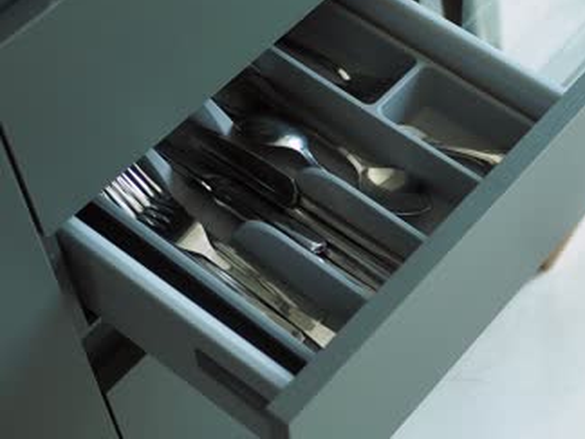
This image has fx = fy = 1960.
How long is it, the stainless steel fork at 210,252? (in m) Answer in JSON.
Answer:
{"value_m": 0.18}
